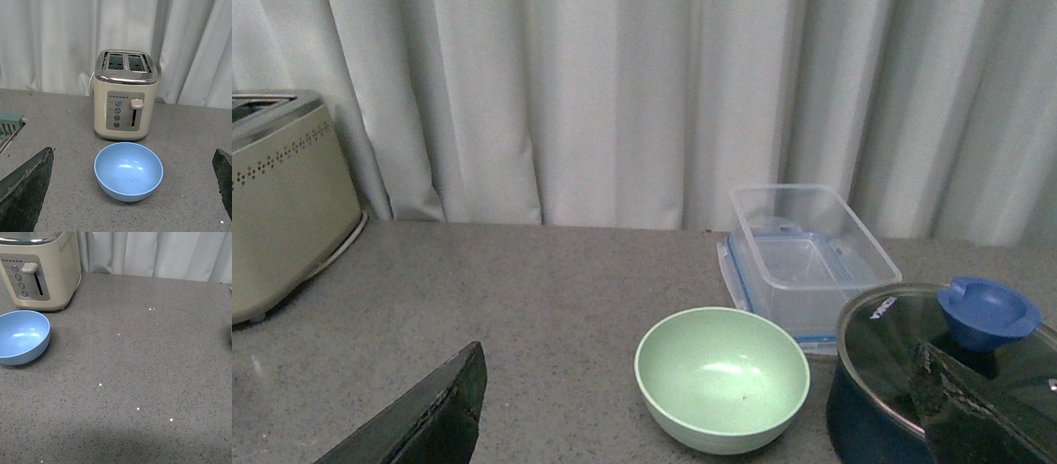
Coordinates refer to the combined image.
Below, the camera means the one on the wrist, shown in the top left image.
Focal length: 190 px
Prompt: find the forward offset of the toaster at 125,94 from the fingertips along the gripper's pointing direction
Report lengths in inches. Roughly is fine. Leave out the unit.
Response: 13

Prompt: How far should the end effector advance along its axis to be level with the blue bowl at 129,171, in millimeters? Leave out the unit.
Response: 236

